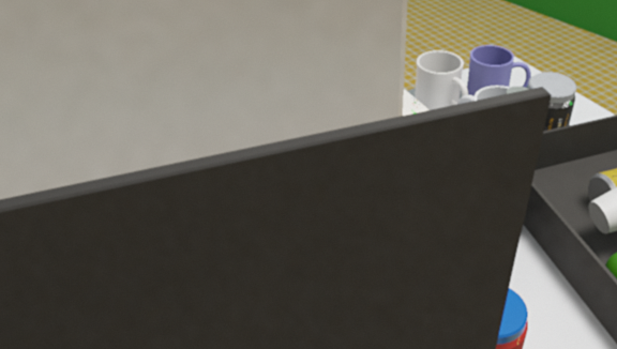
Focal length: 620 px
(1) How far is the spot at 266,193 from where the picture was taken?
Solution: 286 millimeters
(2) Which sits closer to the camera, the spot at 553,79 or the spot at 355,46, in this frame?
Solution: The spot at 355,46
(3) Distance of the mug at 439,84 from the lens?
Solution: 1045 millimeters
(4) I'm trying to figure out if the spot at 124,21 or the spot at 422,117 is closer to the camera. Which?
Solution: The spot at 422,117
(5) Distance of the spot at 479,74 from the lens?
Solution: 1029 millimeters
(6) The spot at 100,54 is less than 200 millimeters from camera, true? Write 1 for yes and 0 for no.
Solution: 0
